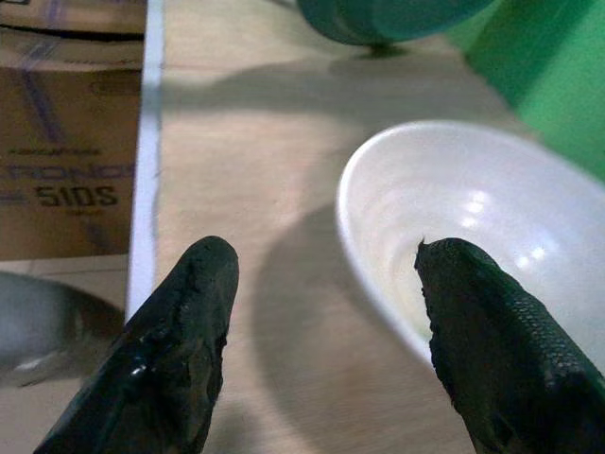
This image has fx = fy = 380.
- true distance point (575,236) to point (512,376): 0.177 meters
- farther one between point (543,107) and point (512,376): Point (543,107)
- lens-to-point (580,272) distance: 0.192 meters
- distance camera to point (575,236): 0.200 meters
